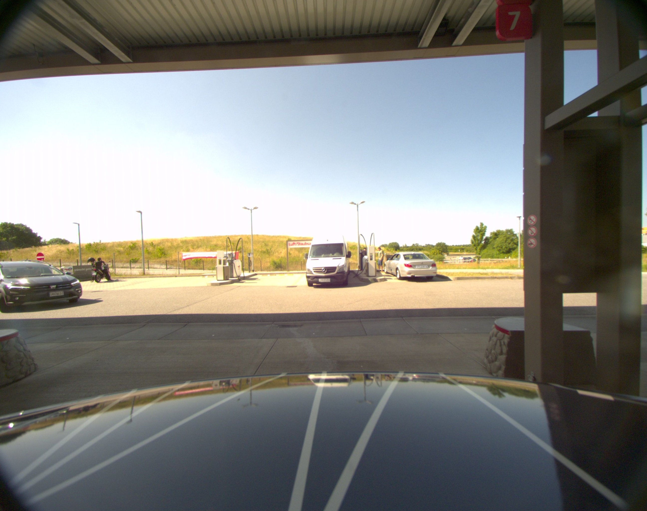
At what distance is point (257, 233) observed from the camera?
6695 centimetres

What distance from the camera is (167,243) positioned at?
4526 cm

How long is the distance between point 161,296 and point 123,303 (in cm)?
143

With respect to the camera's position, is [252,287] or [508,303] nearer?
[508,303]

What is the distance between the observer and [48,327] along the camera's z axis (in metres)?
5.93

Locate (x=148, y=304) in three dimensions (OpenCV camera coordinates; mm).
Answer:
(-6518, 1697, 8394)

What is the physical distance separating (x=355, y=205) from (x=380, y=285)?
815 centimetres

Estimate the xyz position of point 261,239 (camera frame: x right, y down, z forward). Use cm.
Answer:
(-1426, -408, 5104)

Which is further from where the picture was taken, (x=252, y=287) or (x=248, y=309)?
(x=252, y=287)

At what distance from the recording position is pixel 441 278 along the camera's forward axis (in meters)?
12.0

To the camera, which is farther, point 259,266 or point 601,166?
point 259,266

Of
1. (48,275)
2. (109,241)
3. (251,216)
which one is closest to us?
(48,275)

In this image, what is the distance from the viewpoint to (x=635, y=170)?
197cm

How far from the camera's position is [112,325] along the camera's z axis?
5.84m

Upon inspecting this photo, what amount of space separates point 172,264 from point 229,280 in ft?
105

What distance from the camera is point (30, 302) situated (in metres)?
7.17

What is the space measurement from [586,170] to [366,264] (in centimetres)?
1002

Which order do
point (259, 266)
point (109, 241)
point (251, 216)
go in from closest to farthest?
1. point (251, 216)
2. point (259, 266)
3. point (109, 241)

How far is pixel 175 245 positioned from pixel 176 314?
4601cm

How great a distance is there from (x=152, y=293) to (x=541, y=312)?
13642 millimetres

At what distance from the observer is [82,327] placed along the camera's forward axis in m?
5.71

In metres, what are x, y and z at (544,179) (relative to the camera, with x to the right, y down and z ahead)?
(1.94, -0.69, 2.00)

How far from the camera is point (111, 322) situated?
6.10 metres
